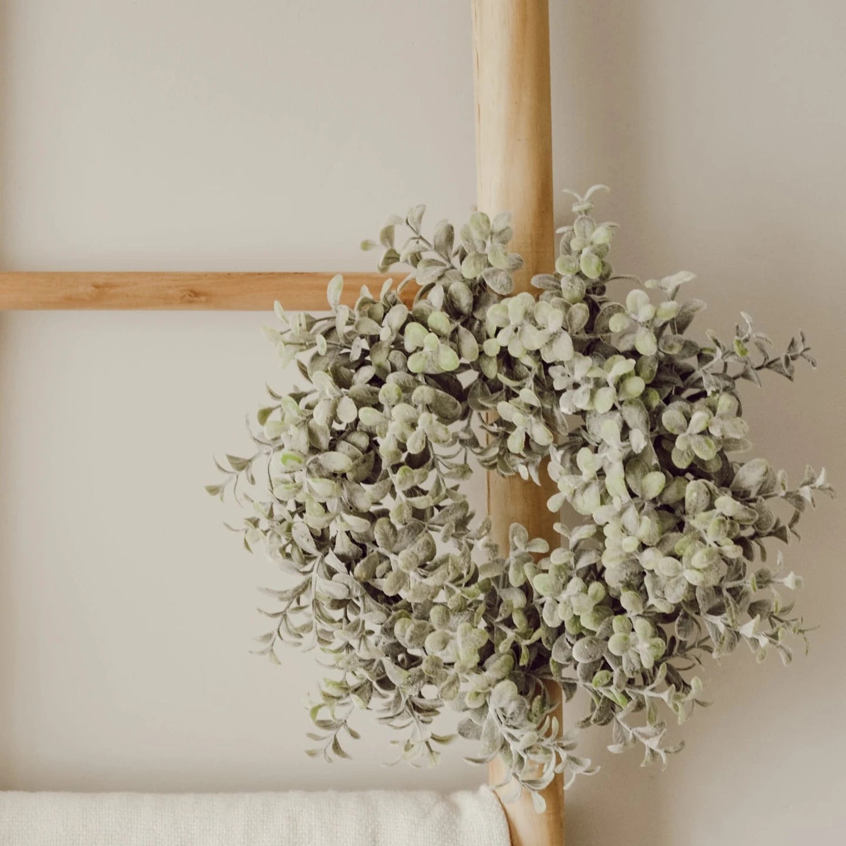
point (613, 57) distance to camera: 79.9 centimeters
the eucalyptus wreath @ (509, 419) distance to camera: 65.9 centimeters
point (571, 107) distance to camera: 79.8 centimeters
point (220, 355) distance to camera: 79.2 centimeters
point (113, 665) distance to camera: 79.8 centimeters
